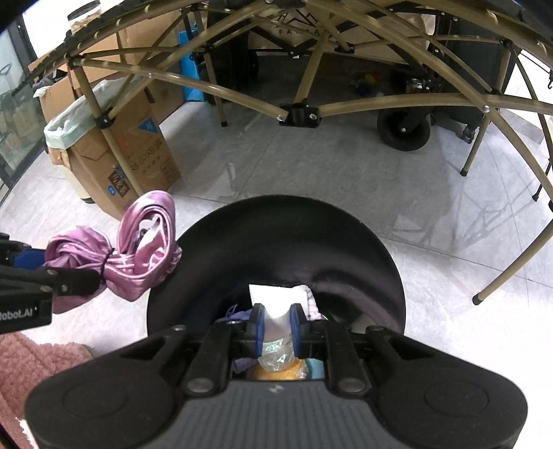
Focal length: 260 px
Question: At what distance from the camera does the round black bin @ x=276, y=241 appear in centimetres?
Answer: Approximately 30.4cm

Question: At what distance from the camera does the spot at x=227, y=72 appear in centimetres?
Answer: Approximately 72.3cm

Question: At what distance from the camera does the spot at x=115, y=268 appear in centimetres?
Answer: Approximately 15.6cm

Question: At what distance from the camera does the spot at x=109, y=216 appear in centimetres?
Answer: Approximately 67.1cm

